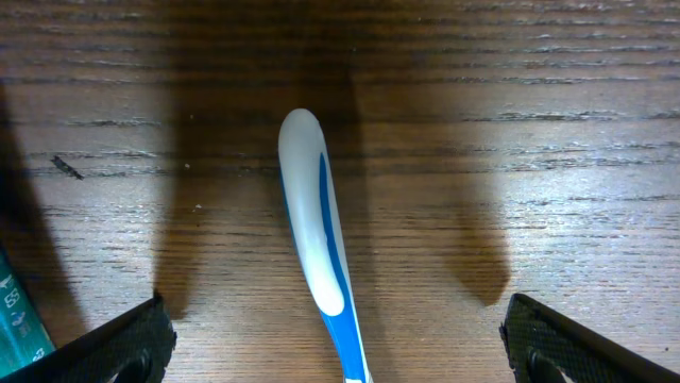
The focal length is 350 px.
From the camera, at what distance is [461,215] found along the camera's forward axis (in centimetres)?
8.1

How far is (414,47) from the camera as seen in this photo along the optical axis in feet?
0.198

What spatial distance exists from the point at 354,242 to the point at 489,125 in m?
0.040

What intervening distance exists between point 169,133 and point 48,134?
24 mm

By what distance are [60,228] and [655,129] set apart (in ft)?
0.435

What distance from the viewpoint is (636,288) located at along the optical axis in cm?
9.7

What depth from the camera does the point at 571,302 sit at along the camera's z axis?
10.0 centimetres

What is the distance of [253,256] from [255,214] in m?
0.014

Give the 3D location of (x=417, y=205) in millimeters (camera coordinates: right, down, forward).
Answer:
(17, 3, 79)

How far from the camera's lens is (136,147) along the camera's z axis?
6.9 cm

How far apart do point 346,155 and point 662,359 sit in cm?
13.4

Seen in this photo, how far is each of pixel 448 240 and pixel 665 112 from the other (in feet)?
0.166

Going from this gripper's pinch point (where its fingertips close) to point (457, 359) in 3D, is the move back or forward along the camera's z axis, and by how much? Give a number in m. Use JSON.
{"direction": "forward", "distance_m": 0.018}

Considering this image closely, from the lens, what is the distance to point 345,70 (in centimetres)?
6.2

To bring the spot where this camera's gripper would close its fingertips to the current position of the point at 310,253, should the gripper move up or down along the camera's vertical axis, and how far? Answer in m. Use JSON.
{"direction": "up", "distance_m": 0.022}

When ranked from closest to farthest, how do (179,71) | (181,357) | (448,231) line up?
(179,71) → (448,231) → (181,357)

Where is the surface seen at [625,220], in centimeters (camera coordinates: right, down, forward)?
(7.0, 0.7, 8.3)

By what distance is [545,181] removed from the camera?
0.076 metres

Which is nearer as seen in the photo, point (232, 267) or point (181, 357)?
point (232, 267)

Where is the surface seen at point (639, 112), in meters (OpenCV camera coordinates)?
(0.060, -0.016, 0.068)

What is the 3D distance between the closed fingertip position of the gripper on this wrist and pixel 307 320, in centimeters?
1.1

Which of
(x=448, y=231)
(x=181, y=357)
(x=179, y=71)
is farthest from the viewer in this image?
(x=181, y=357)

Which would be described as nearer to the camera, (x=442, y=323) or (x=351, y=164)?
(x=351, y=164)

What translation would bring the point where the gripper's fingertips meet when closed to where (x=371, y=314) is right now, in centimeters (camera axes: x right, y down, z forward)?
(1.0, 0.1, 0.4)

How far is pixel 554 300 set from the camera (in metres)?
0.099

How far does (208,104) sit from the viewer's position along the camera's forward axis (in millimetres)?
65
